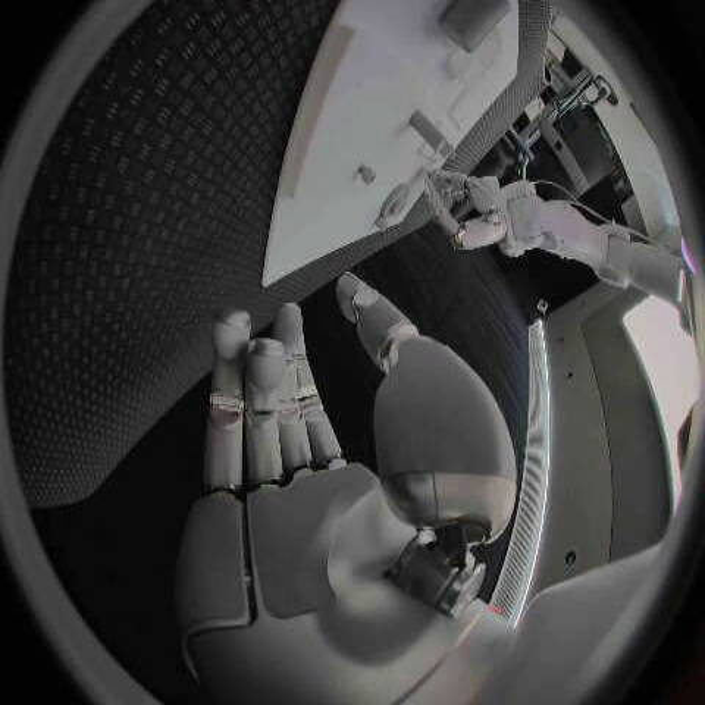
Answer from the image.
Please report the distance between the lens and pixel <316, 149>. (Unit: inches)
The camera is 4.2in from pixel <316, 149>.
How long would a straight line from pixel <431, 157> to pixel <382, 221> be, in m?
approx 0.129m
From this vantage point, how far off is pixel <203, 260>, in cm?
The depth is 12.6cm.
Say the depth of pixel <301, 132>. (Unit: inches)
The camera is 3.8in from pixel <301, 132>.
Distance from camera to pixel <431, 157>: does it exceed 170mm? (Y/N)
Y
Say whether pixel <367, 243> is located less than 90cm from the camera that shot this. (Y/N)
Y
